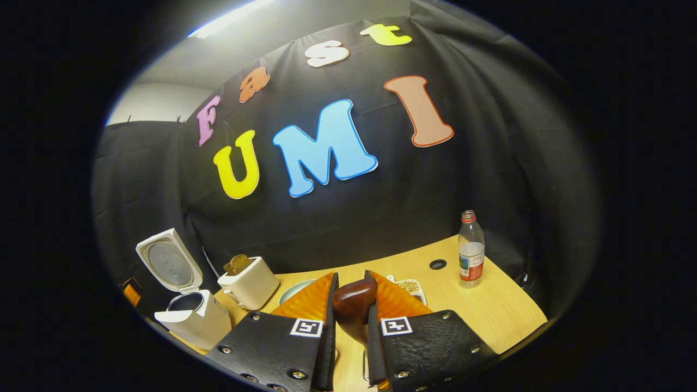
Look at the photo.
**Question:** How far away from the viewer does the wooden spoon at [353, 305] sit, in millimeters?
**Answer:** 87mm

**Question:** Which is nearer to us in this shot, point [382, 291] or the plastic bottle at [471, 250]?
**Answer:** point [382, 291]

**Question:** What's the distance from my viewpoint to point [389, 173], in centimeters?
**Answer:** 54.0cm

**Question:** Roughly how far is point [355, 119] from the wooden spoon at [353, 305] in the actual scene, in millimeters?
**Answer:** 570mm

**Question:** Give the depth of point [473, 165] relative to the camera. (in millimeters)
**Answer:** 474mm

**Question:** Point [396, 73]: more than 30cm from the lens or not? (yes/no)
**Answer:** yes

